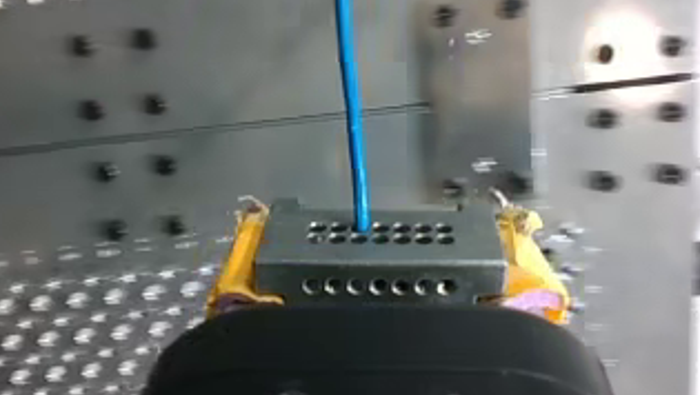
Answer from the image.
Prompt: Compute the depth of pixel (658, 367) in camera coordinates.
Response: I'd say 0.354 meters.

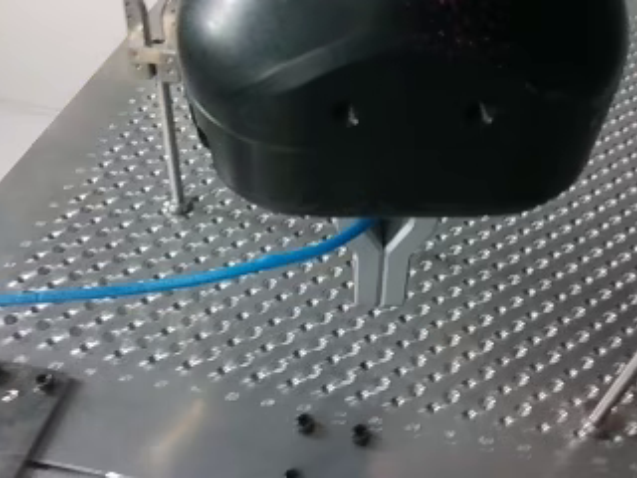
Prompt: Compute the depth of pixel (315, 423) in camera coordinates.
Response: I'd say 0.323 meters.

